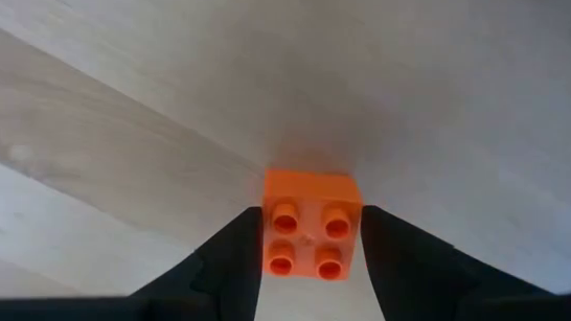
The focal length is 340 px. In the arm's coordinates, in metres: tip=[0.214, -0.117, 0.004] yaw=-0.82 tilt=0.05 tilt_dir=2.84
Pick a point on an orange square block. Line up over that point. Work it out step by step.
Orange square block: at (313, 202)
Spot straight below the gripper: (311, 220)
Offset right in the image ≈ 0.000 m
Offset up in the image ≈ 0.006 m
Image right, in the arm's axes = (cos(yaw), sin(yaw)) = (cos(-0.82), sin(-0.82)) = (0.682, -0.731)
Image up, in the arm's axes = (-sin(yaw), cos(yaw)) = (0.731, 0.682)
Move = offset right × image right + offset up × image up = 0.000 × (0.682, -0.731) + 0.006 × (0.731, 0.682) = (0.004, 0.004) m
New position = tip + move = (0.214, -0.117) + (0.004, 0.004) = (0.218, -0.113) m
Length of the move = √(0.004² + 0.004²) = 0.006 m
Lined up already (within 0.02 m)? 0.006 < 0.02, so yes
